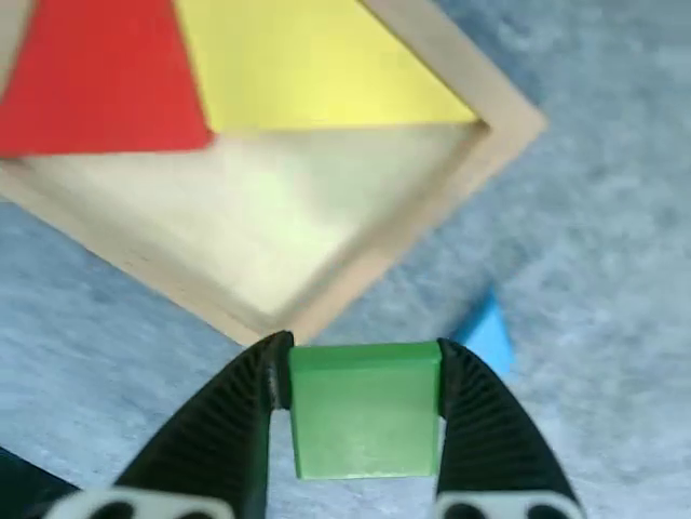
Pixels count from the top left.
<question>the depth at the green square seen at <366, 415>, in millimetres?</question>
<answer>Approximately 111 millimetres</answer>
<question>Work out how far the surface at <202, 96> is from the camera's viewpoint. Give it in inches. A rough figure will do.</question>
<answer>Approximately 5 inches</answer>
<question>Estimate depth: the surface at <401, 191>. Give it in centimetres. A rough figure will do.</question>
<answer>Approximately 14 centimetres</answer>
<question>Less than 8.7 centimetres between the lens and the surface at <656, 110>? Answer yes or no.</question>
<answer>No</answer>
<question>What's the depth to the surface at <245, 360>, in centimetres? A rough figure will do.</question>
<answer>Approximately 11 centimetres</answer>
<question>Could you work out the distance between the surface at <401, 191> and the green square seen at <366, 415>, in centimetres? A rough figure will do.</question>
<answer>Approximately 6 centimetres</answer>
